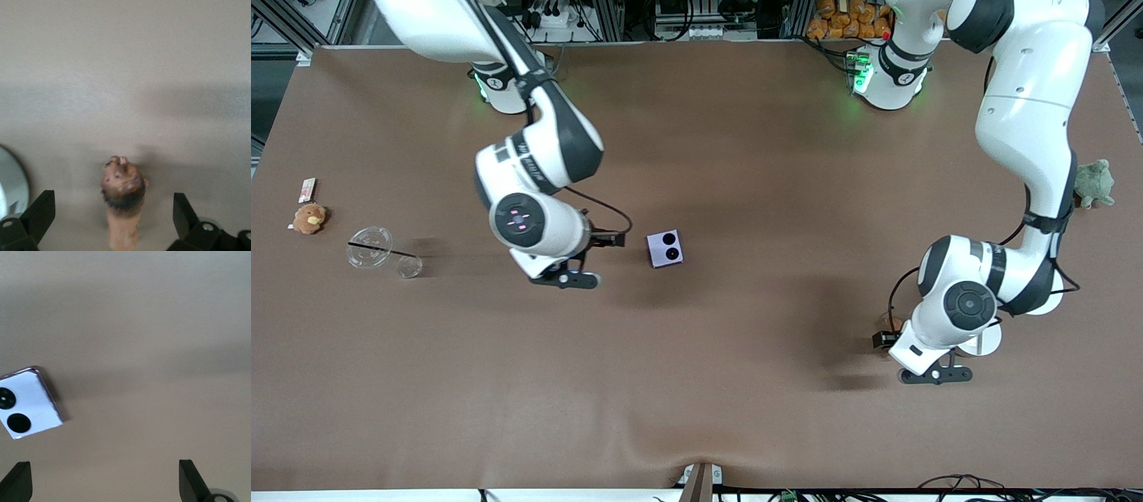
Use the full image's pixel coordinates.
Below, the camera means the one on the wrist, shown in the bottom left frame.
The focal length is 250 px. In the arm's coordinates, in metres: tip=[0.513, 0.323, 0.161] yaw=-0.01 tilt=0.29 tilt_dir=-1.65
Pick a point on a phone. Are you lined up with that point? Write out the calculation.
Phone: at (23, 402)
Spot straight below the gripper: (114, 370)
Error right in the image ≈ -0.113 m
Error up in the image ≈ -0.033 m
Image right, in the arm's axes = (cos(yaw), sin(yaw)) = (cos(-0.01), sin(-0.01)) = (1.000, -0.010)
Image up, in the arm's axes = (-sin(yaw), cos(yaw)) = (0.010, 1.000)
Move = error right * image right + error up * image up = -0.113 * (1.000, -0.010) + (-0.033) * (0.010, 1.000) = (-0.113, -0.032) m
Target = tip + move = (0.513, 0.323) + (-0.113, -0.032) = (0.400, 0.291) m
Distance to move = sqrt((-0.113)^2 + (-0.032)^2) = 0.117 m
Lined up (within 0.02 m)? 0.117 >= 0.02, so no
